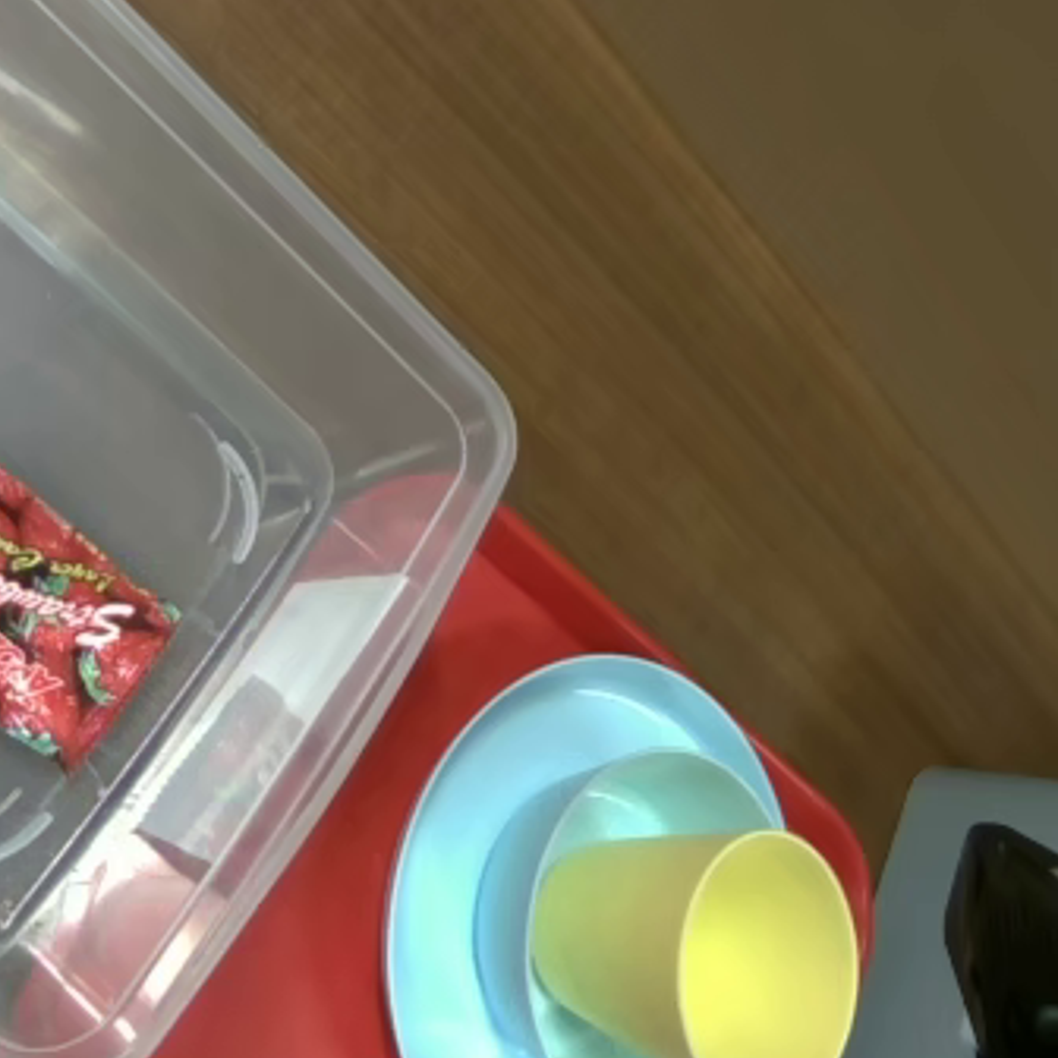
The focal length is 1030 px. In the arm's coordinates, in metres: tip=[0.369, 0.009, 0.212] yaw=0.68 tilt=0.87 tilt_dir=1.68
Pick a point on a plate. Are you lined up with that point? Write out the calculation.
Plate: at (602, 706)
Spot straight below the gripper: (13, 801)
Offset right in the picture ≈ 0.204 m
Offset up in the picture ≈ 0.033 m
Picture right, in the arm's axes = (cos(yaw), sin(yaw)) = (cos(0.68), sin(0.68)) = (0.778, 0.629)
Picture up, in the arm's axes = (-sin(yaw), cos(yaw)) = (-0.629, 0.778)
Move = offset right * picture right + offset up * picture up = 0.204 * (0.778, 0.629) + 0.033 * (-0.629, 0.778) = (0.138, 0.154) m
Goal = tip + move = (0.369, 0.009) + (0.138, 0.154) = (0.507, 0.163) m
Length of the move = sqrt(0.138^2 + 0.154^2) = 0.207 m
Lined up (within 0.02 m)? 0.207 >= 0.02, so no
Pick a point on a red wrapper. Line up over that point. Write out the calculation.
Red wrapper: at (42, 628)
Spot straight below the gripper: (13, 801)
Offset right in the picture ≈ 0.000 m
Offset up in the picture ≈ 0.045 m
Picture right, in the arm's axes = (cos(yaw), sin(yaw)) = (cos(0.68), sin(0.68)) = (0.778, 0.629)
Picture up, in the arm's axes = (-sin(yaw), cos(yaw)) = (-0.629, 0.778)
Move = offset right * picture right + offset up * picture up = 0.000 * (0.778, 0.629) + 0.045 * (-0.629, 0.778) = (-0.028, 0.035) m
Goal = tip + move = (0.369, 0.009) + (-0.028, 0.035) = (0.341, 0.044) m
Length of the move = sqrt((-0.028)^2 + 0.035^2) = 0.045 m
Lined up before moving (within 0.02 m)? 0.045 >= 0.02, so no
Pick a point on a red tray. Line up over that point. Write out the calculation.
Red tray: at (288, 1018)
Spot straight below the gripper: (13, 801)
Offset right in the picture ≈ 0.084 m
Offset up in the picture ≈ -0.064 m
Picture right, in the arm's axes = (cos(yaw), sin(yaw)) = (cos(0.68), sin(0.68)) = (0.778, 0.629)
Picture up, in the arm's axes = (-sin(yaw), cos(yaw)) = (-0.629, 0.778)
Move = offset right * picture right + offset up * picture up = 0.084 * (0.778, 0.629) + (-0.064) * (-0.629, 0.778) = (0.106, 0.003) m
Goal = tip + move = (0.369, 0.009) + (0.106, 0.003) = (0.475, 0.012) m
Length of the move = sqrt(0.106^2 + 0.003^2) = 0.106 m
Lined up before moving (within 0.02 m)? 0.106 >= 0.02, so no
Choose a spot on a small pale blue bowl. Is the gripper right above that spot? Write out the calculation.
Small pale blue bowl: at (665, 791)
Spot straight below the gripper: (13, 801)
Offset right in the picture ≈ 0.207 m
Offset up in the picture ≈ 0.002 m
Picture right, in the arm's axes = (cos(yaw), sin(yaw)) = (cos(0.68), sin(0.68)) = (0.778, 0.629)
Picture up, in the arm's axes = (-sin(yaw), cos(yaw)) = (-0.629, 0.778)
Move = offset right * picture right + offset up * picture up = 0.207 * (0.778, 0.629) + 0.002 * (-0.629, 0.778) = (0.160, 0.132) m
Goal = tip + move = (0.369, 0.009) + (0.160, 0.132) = (0.529, 0.141) m
Length of the move = sqrt(0.160^2 + 0.132^2) = 0.207 m
Lined up (within 0.02 m)? 0.207 >= 0.02, so no
